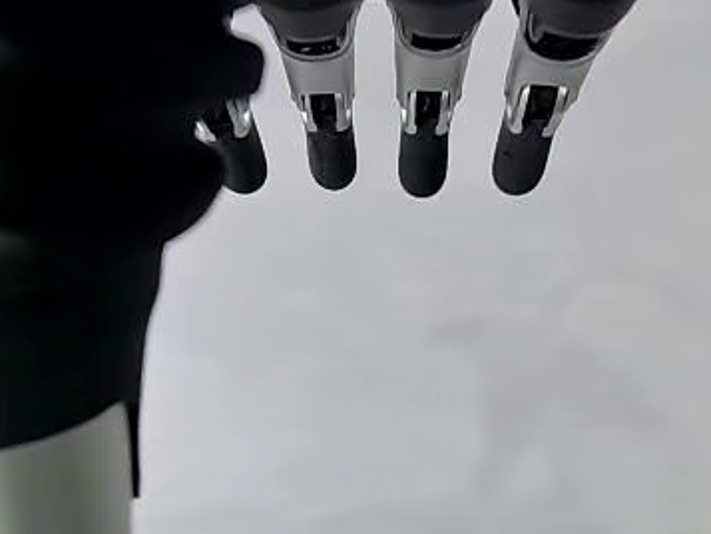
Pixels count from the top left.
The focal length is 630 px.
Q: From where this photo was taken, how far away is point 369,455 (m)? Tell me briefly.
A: Point 369,455 sits about 0.381 meters away.
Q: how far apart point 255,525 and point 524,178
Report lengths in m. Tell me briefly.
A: About 0.278 meters, straight-line.
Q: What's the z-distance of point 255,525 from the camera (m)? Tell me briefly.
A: Estimated at 0.355 meters.
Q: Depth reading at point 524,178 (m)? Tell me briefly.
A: 0.164 meters, roughly.
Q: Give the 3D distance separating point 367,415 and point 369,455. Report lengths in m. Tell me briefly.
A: Around 0.027 meters.
